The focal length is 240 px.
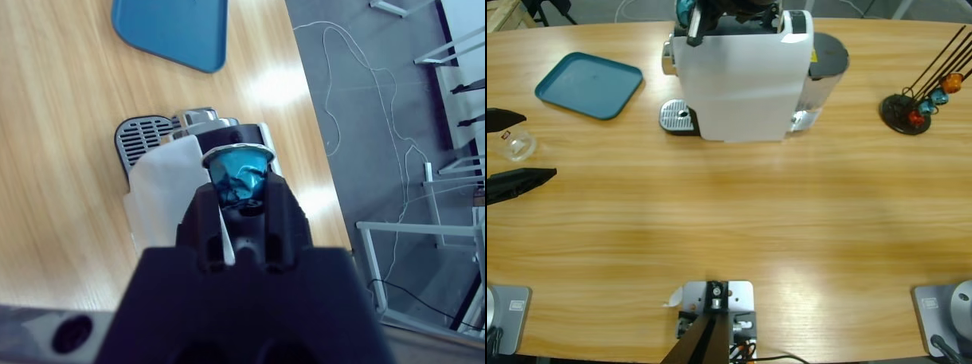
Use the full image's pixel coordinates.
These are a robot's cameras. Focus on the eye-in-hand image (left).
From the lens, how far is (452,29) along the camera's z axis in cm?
317.2

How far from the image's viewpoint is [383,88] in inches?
90.37

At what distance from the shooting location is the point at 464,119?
3.02m

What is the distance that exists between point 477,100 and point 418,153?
4.894 ft

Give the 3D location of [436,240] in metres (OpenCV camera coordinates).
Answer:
(2.142, 0.652, 2.556)

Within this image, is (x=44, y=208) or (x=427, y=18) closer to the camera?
(x=44, y=208)

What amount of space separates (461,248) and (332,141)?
8.602 ft

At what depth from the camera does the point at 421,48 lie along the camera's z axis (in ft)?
9.54

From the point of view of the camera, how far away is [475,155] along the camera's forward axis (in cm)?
295.9

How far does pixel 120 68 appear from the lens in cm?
32.6

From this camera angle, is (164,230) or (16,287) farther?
(16,287)

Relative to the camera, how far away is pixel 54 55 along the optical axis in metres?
0.29

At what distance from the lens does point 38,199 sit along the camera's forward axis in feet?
0.86

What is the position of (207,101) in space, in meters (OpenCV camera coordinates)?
(-0.057, -0.131, 0.392)

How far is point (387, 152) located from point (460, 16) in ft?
8.59

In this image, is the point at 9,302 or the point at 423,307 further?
the point at 423,307

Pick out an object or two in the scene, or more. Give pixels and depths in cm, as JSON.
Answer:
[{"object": "teal capsule", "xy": [239, 180], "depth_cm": 10.5}]

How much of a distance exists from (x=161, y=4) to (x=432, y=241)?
3.19 meters
